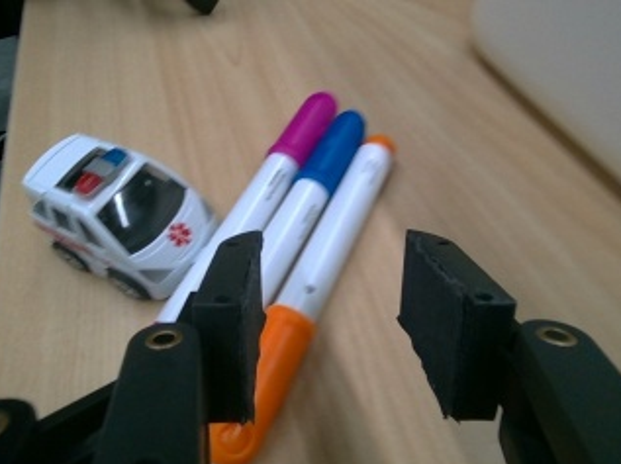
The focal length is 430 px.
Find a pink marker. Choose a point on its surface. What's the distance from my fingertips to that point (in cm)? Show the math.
Where the fingertips would meet: pixel (330, 260), depth ~ 11.2 cm
Pink marker: pixel (261, 198), depth ~ 16.0 cm
Forward = object depth - fingertip depth = 16.0 - 11.2 = 4.8 cm
Right of the fingertips ~ -2.2 cm
Down from the fingertips ~ -2.0 cm
Total distance = sqrt(forward**2 + right**2 + down**2) = sqrt(4.8**2 + (-2.2)**2 + (-2.0)**2) = 5.6 cm
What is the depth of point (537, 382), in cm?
6.0
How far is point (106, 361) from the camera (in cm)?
14.2
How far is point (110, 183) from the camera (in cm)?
13.7
